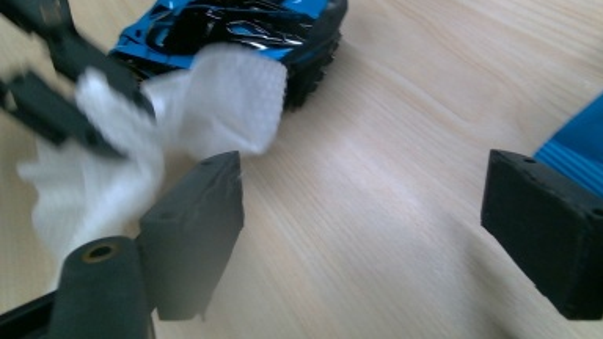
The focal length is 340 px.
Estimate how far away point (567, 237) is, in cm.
6.7
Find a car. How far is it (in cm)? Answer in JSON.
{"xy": [283, 21], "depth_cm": 16.5}
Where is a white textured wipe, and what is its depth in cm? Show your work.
Location: (215, 101)
Opposite edges: (38, 189), (268, 58)
Size in pixels = √((268 - 38)² + (189 - 58)²) = 265 px
Physical size ≈ 10.1 cm
Distance = focal length × physical size / size in pixels = 340 × 10.1 / 265 = 13.0 cm
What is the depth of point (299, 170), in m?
0.15
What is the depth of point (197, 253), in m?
0.07
